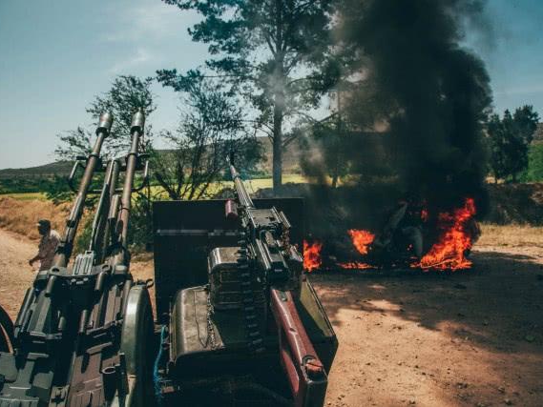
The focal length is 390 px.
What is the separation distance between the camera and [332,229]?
1570cm

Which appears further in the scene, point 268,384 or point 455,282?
point 455,282

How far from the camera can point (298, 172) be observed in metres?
21.7

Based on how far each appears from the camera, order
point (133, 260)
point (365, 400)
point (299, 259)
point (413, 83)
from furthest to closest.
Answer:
point (413, 83), point (133, 260), point (365, 400), point (299, 259)

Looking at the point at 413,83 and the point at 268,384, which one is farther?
the point at 413,83

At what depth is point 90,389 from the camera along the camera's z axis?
2.89 meters

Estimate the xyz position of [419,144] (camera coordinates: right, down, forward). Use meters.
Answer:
(6.52, -2.61, 16.81)

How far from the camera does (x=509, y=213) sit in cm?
2470

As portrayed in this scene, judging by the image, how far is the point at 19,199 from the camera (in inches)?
1282

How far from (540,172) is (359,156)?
2761 centimetres

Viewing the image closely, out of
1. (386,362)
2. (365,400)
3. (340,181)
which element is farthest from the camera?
(340,181)

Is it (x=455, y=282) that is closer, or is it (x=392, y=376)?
(x=392, y=376)

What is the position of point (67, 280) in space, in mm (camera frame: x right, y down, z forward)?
(-1842, 698, 3548)

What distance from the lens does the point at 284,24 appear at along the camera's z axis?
18.7 m

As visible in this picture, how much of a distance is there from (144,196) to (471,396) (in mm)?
12571

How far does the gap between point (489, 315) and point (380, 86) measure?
40.5 ft

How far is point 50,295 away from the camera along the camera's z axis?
11.0 feet

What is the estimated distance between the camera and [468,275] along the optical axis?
12046mm

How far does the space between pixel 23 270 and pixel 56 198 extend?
3.90 m

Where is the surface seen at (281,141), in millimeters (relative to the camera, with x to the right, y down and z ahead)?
(542, -3153, 19618)

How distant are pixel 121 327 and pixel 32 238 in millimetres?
21311

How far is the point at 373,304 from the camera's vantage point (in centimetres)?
962

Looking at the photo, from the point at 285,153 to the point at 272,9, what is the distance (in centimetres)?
701
